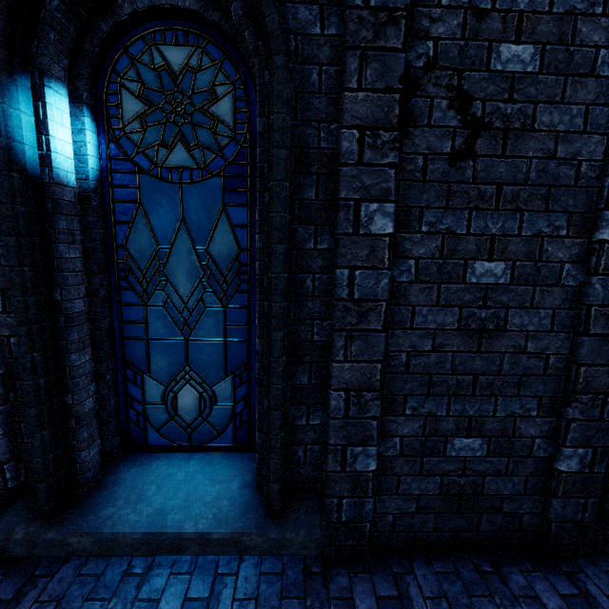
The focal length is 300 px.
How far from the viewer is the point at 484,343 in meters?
2.48

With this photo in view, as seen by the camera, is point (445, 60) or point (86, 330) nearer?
point (445, 60)

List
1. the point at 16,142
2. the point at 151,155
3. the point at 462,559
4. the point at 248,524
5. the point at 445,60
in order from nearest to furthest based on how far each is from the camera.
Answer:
1. the point at 16,142
2. the point at 445,60
3. the point at 248,524
4. the point at 151,155
5. the point at 462,559

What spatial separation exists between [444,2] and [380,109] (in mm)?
830

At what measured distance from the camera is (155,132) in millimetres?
2516

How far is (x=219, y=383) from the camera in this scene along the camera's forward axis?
9.48 ft

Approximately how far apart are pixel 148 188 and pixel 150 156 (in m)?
0.26

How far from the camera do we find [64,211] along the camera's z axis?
2.20 metres

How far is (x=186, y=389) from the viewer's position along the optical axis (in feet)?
9.48

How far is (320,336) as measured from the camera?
2.43m

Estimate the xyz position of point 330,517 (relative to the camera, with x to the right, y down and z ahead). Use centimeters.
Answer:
(23, 183, 262)

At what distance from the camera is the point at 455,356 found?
8.16 feet

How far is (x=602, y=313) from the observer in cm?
239

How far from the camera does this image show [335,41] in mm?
2090

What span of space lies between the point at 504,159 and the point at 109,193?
124 inches

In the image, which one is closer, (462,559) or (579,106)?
(579,106)

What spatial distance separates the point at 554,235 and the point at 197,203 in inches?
113

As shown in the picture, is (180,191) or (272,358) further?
(180,191)

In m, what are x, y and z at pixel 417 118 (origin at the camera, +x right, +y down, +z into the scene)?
(0.81, -1.34, 2.19)

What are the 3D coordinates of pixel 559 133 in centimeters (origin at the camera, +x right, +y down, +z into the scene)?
(187, -125, 223)

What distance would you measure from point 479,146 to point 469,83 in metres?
0.43

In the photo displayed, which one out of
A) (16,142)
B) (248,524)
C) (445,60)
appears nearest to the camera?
(16,142)

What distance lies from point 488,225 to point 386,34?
150 cm
